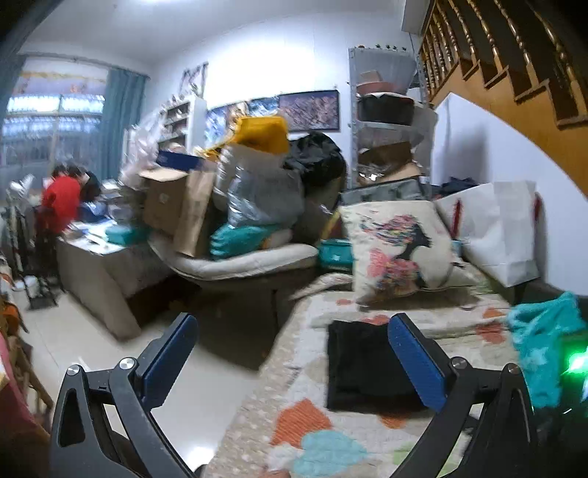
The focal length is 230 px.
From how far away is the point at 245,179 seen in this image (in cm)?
81.8

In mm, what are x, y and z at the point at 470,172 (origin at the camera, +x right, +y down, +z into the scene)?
(1137, -480, 1066)

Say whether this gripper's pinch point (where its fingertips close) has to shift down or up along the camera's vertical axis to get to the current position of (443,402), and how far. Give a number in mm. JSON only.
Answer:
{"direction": "down", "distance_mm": 19}

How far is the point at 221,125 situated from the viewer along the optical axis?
7.975 feet

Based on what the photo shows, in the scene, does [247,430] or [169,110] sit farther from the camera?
[169,110]

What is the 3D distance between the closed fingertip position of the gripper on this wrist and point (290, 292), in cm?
59.7

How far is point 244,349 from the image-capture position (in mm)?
913

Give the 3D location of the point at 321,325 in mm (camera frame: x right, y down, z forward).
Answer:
(66, 187, 515)

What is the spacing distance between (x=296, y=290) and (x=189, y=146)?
245.0cm

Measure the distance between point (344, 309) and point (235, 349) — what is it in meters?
0.583

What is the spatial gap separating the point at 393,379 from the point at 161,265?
3.831 ft

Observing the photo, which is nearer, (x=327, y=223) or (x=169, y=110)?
(x=327, y=223)

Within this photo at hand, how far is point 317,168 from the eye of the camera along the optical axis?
112.1cm

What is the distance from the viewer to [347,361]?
327 mm

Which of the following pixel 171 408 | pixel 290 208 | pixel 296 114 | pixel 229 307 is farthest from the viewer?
pixel 296 114

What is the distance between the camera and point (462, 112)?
102.3 centimetres

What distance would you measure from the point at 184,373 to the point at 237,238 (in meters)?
0.584

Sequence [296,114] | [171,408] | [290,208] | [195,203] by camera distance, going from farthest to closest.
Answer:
1. [296,114]
2. [290,208]
3. [195,203]
4. [171,408]

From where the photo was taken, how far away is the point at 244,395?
0.669 meters

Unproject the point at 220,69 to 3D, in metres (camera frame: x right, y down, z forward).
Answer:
(-0.989, -2.421, 2.246)

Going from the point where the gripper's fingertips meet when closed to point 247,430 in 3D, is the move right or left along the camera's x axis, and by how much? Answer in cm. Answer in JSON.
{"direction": "left", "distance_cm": 7.3}

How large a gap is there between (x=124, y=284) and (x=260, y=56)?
2.980 meters

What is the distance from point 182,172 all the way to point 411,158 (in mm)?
1093

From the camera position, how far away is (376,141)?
1.044 meters

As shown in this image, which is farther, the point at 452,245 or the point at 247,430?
the point at 452,245

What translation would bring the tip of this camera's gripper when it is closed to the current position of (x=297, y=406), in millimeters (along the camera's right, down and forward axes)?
(6, 221, 169)

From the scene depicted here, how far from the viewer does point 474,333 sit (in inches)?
15.36
